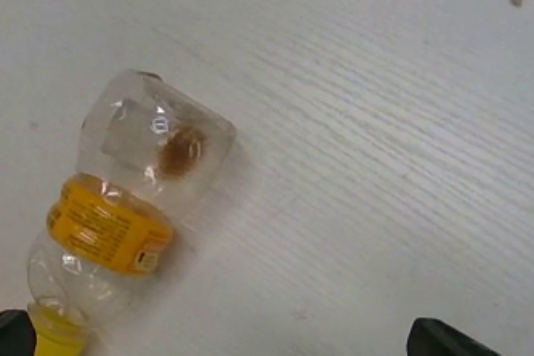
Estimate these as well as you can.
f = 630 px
Please report the left/right offset of the bottle at <154, 148> from the gripper. I need it in cm. Leave out the unit. Use signs: + is right.
Answer:
-3.7
